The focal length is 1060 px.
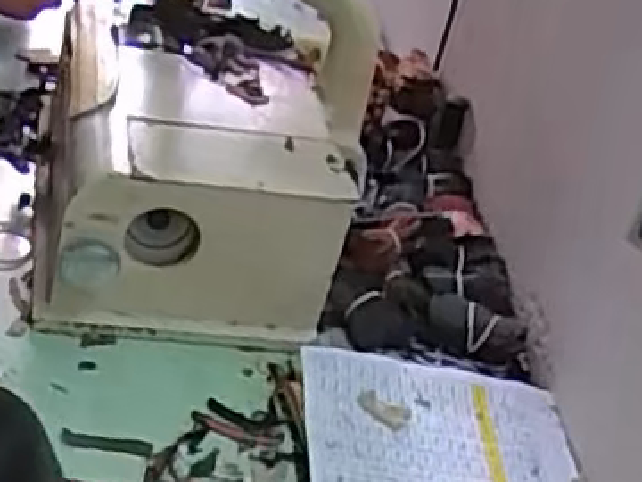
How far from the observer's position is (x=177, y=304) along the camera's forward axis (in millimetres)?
833

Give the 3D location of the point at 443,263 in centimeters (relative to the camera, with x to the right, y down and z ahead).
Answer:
(10.8, 2.0, 96.9)

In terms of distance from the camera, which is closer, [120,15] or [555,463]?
[555,463]

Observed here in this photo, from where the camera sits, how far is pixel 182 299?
2.730 feet

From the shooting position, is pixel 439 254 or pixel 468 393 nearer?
pixel 468 393

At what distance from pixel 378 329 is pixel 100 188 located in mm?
276

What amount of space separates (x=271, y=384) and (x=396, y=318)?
140 millimetres

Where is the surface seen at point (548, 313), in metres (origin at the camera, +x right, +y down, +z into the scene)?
(0.187, 0.060, 0.914)

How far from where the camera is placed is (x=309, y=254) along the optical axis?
0.829 meters

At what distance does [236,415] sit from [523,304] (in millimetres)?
285

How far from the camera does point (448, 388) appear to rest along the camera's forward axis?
2.810 ft

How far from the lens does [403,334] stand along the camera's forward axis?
91.1cm

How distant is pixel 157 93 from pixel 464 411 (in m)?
0.384

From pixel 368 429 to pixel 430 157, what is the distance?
1.339 ft

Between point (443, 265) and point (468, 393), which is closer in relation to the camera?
point (468, 393)

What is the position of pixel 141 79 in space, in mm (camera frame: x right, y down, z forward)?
(-162, -146, 947)

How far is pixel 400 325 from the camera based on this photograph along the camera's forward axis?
0.912m

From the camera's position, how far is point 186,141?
0.852 m

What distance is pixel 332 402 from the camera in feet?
2.648

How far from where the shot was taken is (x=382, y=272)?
952mm

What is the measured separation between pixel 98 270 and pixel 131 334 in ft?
0.204
